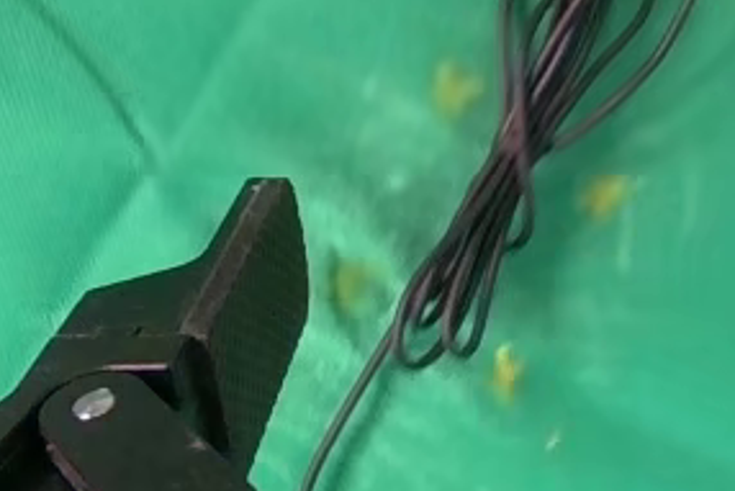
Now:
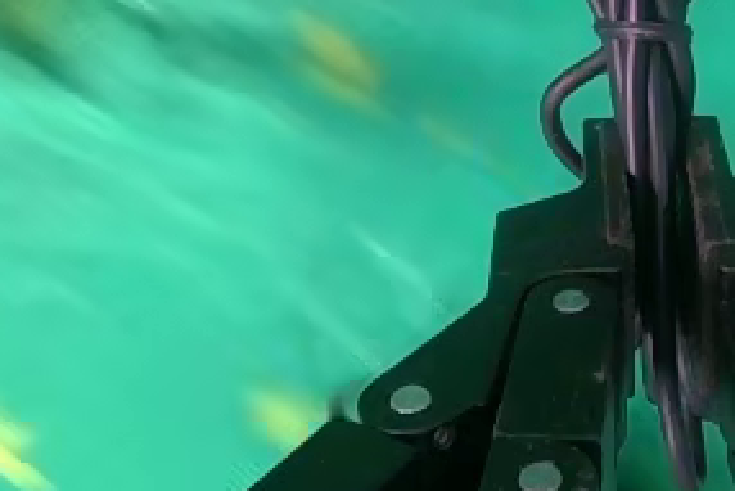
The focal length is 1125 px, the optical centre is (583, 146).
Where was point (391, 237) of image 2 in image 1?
out of view
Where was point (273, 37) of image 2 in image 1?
[479, 349]
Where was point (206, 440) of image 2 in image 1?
out of view
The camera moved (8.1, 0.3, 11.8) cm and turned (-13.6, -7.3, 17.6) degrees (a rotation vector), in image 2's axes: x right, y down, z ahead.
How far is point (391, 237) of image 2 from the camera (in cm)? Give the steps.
Same point in image 1: out of view, so can't triangulate
Depth ≈ 24.8 cm
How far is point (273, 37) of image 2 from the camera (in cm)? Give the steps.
Same point in image 1: (479, 349)
Lens distortion: small
Corrected for the turn = (479, 349) rotated by (13.6, 7.3, -17.6) degrees = (646, 83)
Shift in x = 646 - 273 = 373 px
Pixels from centre = 646 - 583 = 63 px
Depth = (focal length * move right - pixels from centre * move ahead) / shift = (1125 * 8.1 - 63 * 11.8) / 373 = (9112.5 - 743.4) / 373 = 8369.1 / 373 = 22.4 cm
